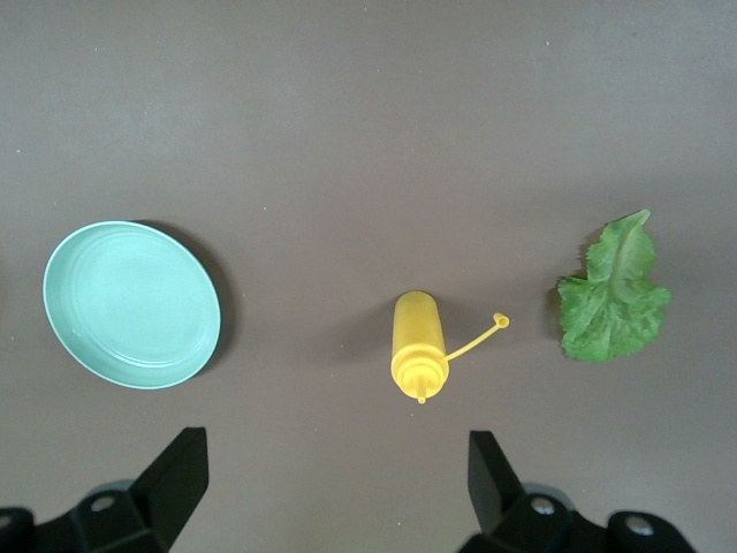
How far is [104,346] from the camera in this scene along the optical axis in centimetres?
52.1

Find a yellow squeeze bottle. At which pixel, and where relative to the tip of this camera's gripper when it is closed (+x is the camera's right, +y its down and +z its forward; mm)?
[416,345], offset (48, -5, 201)

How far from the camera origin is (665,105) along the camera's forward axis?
42.0 cm

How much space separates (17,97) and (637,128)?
0.620 meters

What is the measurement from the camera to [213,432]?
0.562 m

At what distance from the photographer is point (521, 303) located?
489 mm

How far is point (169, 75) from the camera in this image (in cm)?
43.6

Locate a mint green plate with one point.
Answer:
(130, 303)

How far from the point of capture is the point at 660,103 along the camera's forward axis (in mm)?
420

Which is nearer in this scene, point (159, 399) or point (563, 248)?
point (563, 248)

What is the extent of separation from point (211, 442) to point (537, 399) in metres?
0.409

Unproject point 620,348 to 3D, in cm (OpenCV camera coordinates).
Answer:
(27.4, 7.7, 48.7)

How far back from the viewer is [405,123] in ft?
1.436

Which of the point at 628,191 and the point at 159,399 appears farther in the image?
the point at 159,399

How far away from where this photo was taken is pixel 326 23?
0.415m

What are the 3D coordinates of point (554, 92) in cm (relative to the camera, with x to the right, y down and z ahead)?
(17.5, -17.7, 42.2)

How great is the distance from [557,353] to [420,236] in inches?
8.20

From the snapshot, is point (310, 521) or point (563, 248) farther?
point (310, 521)

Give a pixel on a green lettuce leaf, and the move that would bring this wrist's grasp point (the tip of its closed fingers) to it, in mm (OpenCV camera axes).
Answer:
(613, 294), offset (266, -43, 304)

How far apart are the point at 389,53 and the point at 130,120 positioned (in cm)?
27.0
